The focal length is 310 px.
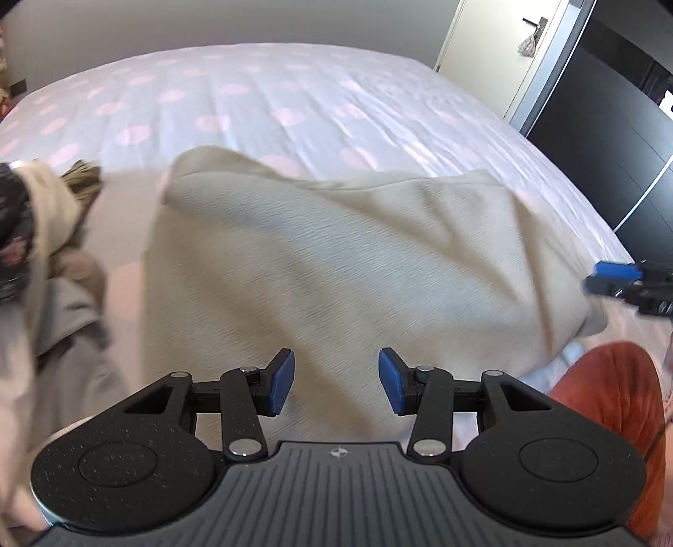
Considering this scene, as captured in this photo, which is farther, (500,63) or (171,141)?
(500,63)

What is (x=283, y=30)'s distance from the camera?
4.765ft

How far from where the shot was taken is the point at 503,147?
2.495 feet

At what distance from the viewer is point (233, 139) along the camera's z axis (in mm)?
486

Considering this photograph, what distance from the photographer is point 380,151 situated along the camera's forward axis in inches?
21.98

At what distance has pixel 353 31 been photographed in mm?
1627

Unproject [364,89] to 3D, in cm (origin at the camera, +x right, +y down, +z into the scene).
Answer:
(6.9, -53.2, 74.6)

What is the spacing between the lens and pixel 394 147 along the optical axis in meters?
0.579

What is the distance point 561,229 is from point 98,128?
1039 mm

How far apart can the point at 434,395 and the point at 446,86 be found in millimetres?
1298

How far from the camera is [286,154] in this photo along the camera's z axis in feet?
1.601

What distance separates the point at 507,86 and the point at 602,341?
201.0 cm

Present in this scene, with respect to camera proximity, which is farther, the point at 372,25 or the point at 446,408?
the point at 372,25

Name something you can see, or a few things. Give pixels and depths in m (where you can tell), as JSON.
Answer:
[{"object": "dark wardrobe", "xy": [610, 139]}, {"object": "door", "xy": [496, 46], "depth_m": 1.528}, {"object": "cream garment", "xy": [337, 261]}, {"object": "rust-coloured cloth", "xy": [610, 404]}]

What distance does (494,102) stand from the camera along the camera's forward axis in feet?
5.821

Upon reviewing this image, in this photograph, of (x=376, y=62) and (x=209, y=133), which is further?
(x=376, y=62)

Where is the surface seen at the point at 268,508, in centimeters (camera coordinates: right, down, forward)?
(-1.2, 3.9, 4.4)

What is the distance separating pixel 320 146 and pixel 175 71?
569 millimetres
